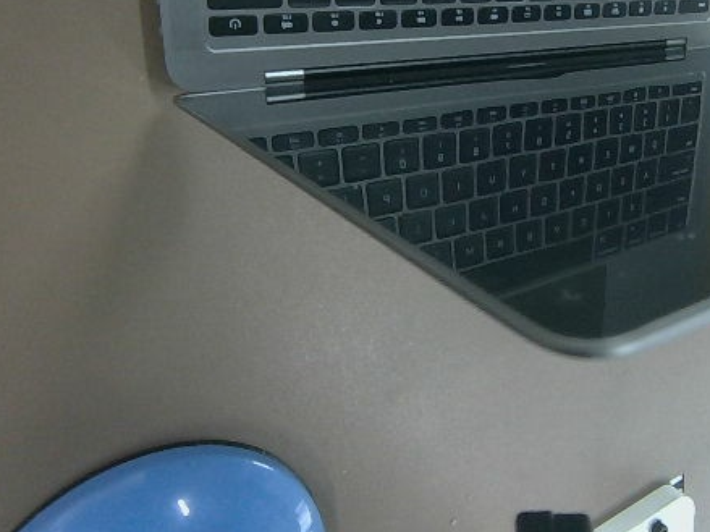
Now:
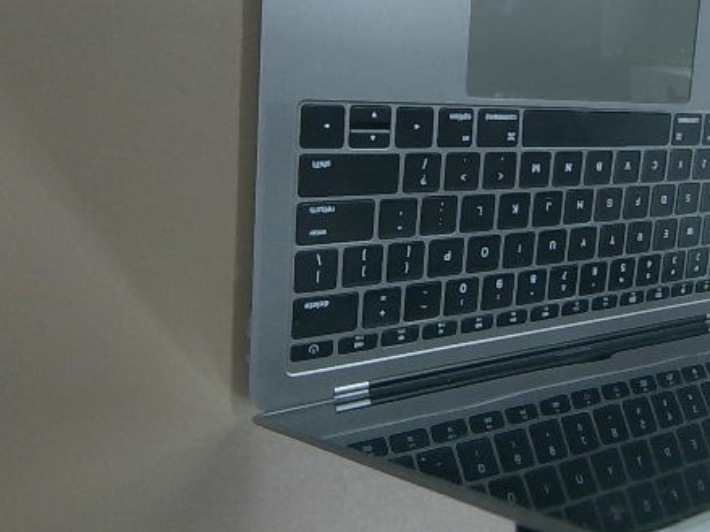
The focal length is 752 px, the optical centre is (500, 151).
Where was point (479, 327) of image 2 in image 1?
[422, 22]
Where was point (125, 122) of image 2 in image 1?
out of view
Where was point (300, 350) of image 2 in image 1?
[219, 23]
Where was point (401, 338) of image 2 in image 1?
[335, 24]
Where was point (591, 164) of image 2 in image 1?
out of view
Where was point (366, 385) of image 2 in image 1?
[300, 75]
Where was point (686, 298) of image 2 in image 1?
[645, 19]
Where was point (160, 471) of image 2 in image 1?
[75, 154]
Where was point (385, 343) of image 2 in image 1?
[317, 28]
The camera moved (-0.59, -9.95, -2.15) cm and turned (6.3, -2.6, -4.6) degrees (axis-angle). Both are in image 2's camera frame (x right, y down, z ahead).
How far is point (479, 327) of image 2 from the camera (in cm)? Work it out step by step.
Same point in image 1: (422, 22)
Lens distortion: small
Without the rotation = (422, 22) rotated by (-6.3, 2.6, 4.6) degrees = (464, 102)
Parallax in y = 102 − 327 = -225 px
Pixels from centre = 102 − 151 = -49 px
Depth = (focal length × move down − pixels from centre × move ahead) ÷ parallax = (752 × (-9.95) − (-49) × (-2.15)) ÷ (-225) = (-7482.4 − 105.35) ÷ (-225) = -7587.75 ÷ (-225) = 33.7 cm
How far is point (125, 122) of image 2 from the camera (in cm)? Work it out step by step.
Same point in image 1: out of view, so can't triangulate
Depth ≈ 25.1 cm
